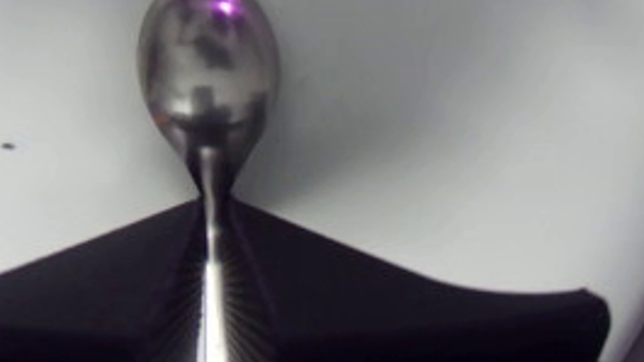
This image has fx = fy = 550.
> Distance of the metal spoon at pixel <202, 57> from the lens?
10.0 cm, roughly.
> The metal spoon at pixel <202, 57> to the spot at <156, 83>, how far?
Around 1.1 cm.
> Hey, which is nearer the camera, the spot at <586, 176> or the spot at <232, 103>?
Should be the spot at <232, 103>.
> Checking: how far is the spot at <156, 83> from my camera right now?
10.1 cm.
